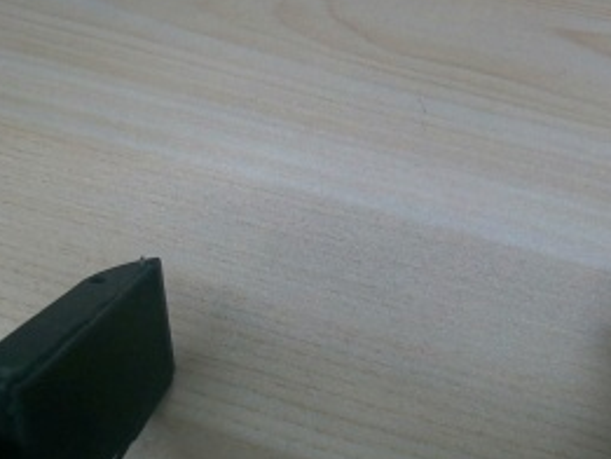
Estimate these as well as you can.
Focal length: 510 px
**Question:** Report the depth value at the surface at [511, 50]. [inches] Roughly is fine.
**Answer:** 5

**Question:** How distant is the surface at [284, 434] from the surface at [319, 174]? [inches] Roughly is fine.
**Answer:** 2

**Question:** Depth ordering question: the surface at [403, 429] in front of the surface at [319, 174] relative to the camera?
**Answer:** yep

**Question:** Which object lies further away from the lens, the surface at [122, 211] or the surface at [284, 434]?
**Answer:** surface at [122, 211]

